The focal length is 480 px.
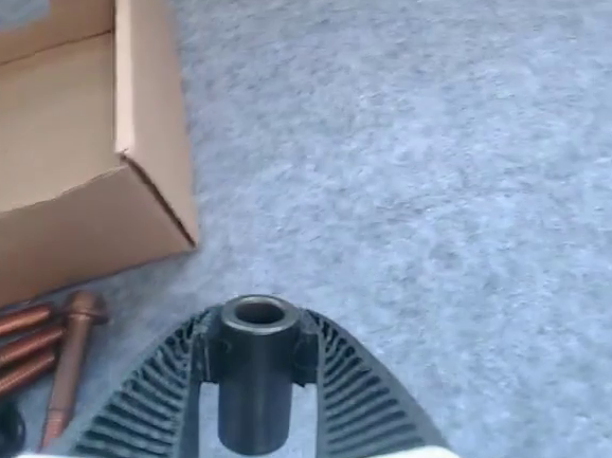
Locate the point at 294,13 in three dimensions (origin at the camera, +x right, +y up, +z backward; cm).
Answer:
(-0.7, 12.8, -28.6)

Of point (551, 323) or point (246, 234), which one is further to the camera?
point (246, 234)

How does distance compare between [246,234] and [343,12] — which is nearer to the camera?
[246,234]

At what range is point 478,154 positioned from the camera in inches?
8.34

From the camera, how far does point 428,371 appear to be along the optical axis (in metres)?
0.170

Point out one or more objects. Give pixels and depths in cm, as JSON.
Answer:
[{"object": "dark sleeve", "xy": [254, 383], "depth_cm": 11.2}, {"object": "cardboard box", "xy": [153, 140], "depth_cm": 18.1}]

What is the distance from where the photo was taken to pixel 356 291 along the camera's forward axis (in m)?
0.189

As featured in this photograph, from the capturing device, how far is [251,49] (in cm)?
27.6

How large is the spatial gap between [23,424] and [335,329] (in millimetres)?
142

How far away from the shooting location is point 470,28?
25.4 cm

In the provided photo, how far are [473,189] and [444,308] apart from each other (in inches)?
2.16

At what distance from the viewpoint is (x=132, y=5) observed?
20.6cm

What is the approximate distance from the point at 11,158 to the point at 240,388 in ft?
0.734

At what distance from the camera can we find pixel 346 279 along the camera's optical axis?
19.2 cm

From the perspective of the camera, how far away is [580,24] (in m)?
0.241

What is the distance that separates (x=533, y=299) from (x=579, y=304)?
0.050 feet

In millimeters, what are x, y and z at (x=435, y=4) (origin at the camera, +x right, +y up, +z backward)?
(72, 125, -269)

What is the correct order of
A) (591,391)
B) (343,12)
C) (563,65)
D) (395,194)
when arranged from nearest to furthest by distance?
(591,391) < (395,194) < (563,65) < (343,12)
